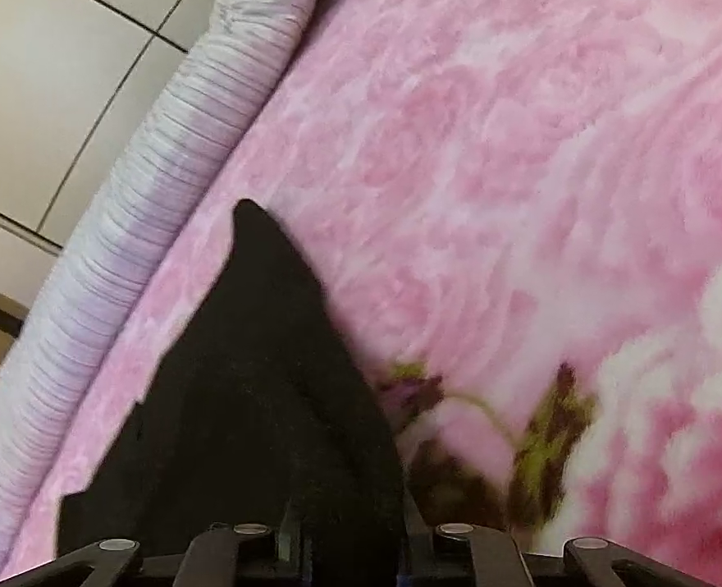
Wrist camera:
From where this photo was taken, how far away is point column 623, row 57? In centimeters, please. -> 20.8 centimeters
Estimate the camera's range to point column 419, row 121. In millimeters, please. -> 340 millimeters
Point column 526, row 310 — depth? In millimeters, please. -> 182 millimeters
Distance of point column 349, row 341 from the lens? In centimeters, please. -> 26.5 centimeters
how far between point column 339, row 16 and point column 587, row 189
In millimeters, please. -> 602 millimeters
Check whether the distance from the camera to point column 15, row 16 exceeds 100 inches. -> no
